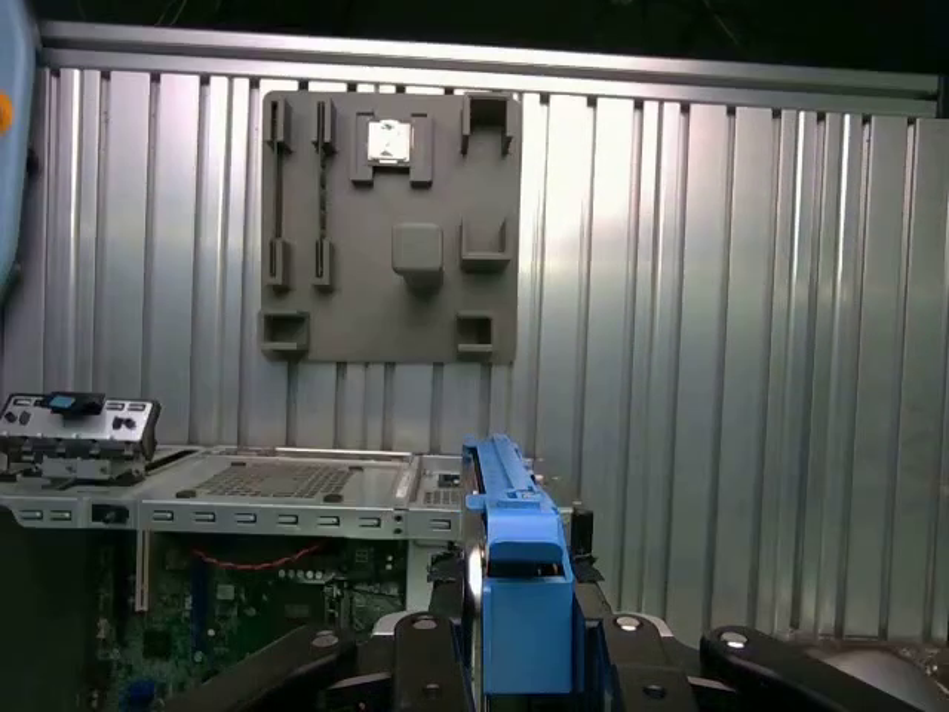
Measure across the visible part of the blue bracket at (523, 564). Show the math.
Physical size ≈ 1.9 cm
Opposite edges: (487, 568), (568, 560)
Size in pixels = √((568 − 487)² + (568 − 560)²) = 81 px
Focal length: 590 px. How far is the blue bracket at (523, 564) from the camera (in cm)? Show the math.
Distance from the camera = focal length × physical size ÷ size in pixels = 590 × 1.9 ÷ 81 = 13.8 cm
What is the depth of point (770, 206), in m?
0.496
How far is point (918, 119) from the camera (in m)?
0.500
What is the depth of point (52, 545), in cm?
41.3
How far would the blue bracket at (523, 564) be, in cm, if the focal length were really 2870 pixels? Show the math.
Distance from the camera = focal length × physical size ÷ size in pixels = 2870 × 1.9 ÷ 81 = 67.3 cm
